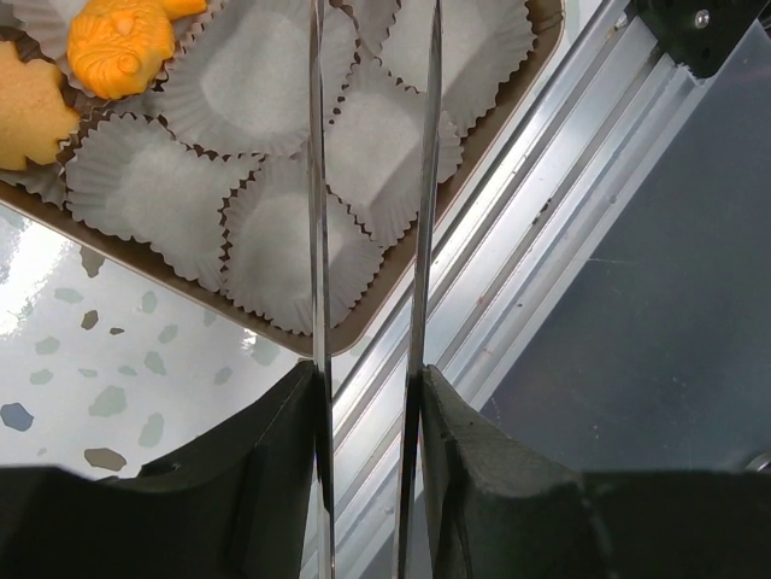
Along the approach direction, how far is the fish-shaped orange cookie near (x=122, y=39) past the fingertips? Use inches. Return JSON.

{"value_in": 4.0}

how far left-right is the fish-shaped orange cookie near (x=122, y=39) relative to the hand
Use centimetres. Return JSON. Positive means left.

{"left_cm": 9.0}

